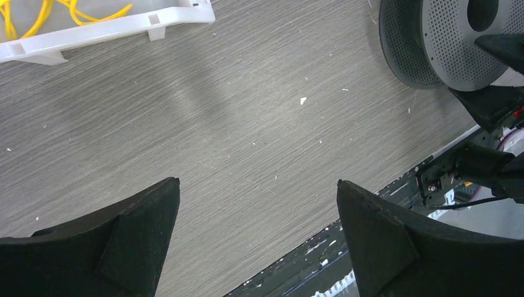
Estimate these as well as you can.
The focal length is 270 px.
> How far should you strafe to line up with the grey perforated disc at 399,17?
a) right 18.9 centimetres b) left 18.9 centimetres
a
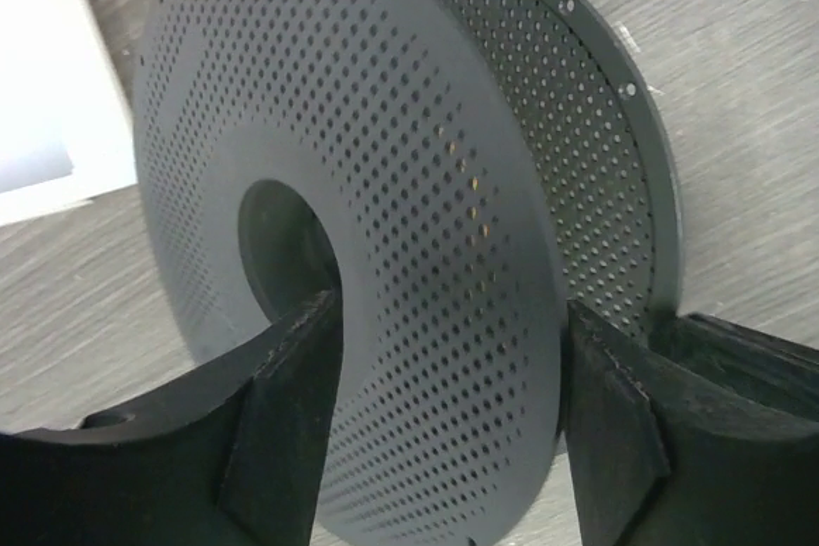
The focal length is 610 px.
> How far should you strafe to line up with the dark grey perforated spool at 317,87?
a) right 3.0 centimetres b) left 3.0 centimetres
b
